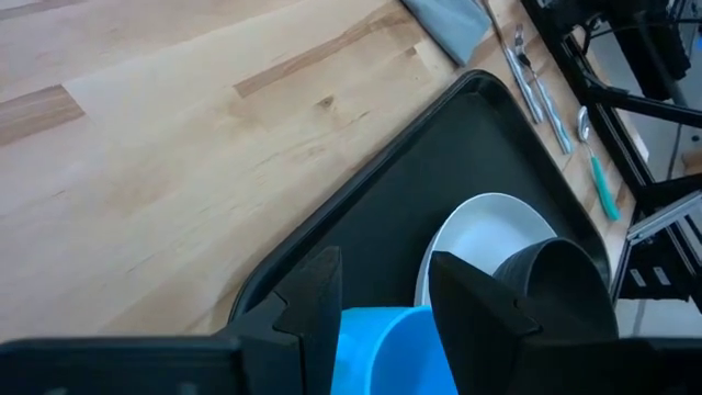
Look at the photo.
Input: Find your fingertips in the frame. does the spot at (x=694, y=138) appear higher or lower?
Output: higher
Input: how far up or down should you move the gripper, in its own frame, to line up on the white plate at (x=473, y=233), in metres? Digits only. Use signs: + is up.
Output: -0.104
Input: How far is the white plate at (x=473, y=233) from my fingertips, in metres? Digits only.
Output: 0.290
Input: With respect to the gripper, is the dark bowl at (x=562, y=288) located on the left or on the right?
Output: right
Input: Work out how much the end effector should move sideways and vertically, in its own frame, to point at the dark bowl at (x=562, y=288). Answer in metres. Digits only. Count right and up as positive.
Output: +0.200, -0.150
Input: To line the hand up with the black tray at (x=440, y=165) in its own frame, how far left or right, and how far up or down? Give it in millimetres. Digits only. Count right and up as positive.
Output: +82, -39
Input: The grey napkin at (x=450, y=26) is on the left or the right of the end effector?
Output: right
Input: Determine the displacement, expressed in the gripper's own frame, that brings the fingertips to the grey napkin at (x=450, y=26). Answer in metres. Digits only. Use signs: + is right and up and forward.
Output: +0.109, +0.110, +0.395
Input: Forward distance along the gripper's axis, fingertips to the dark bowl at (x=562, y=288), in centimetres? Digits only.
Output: 21.1
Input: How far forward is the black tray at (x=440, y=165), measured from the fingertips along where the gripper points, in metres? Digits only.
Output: 0.277
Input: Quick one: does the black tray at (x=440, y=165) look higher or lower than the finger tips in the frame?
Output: higher
